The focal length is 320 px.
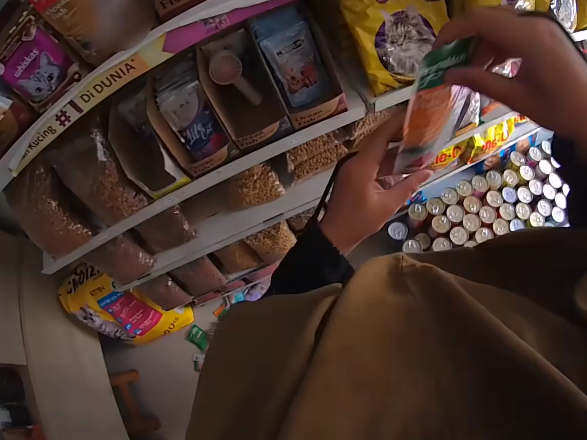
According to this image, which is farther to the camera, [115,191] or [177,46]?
[115,191]

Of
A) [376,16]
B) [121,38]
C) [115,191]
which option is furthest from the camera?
[115,191]

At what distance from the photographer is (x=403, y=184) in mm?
287

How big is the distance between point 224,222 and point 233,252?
15.5cm

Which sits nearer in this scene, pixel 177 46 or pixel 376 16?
pixel 177 46

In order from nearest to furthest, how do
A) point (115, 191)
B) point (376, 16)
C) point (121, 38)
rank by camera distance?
point (121, 38) < point (376, 16) < point (115, 191)

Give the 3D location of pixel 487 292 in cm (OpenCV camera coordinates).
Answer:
(18.2, 7.2, 25.6)

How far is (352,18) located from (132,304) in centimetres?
120.5

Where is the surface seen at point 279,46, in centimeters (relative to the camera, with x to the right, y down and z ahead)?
(-3.0, -28.8, 47.3)

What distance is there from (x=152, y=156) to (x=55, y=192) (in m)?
0.22

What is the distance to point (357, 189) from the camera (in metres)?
0.28

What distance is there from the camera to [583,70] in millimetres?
117

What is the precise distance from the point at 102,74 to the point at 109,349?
133.2 centimetres

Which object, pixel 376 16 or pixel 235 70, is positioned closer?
pixel 376 16

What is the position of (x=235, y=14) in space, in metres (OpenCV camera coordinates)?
(-0.067, -0.215, 0.282)

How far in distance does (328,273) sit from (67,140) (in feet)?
1.59

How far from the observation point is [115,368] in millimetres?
1207

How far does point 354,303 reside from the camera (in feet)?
0.96

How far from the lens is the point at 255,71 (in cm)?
55.7

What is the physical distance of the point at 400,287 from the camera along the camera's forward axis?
1.019ft

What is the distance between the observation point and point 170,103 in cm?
48.9

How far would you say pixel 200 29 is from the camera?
0.941ft

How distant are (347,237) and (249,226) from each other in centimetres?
56.8
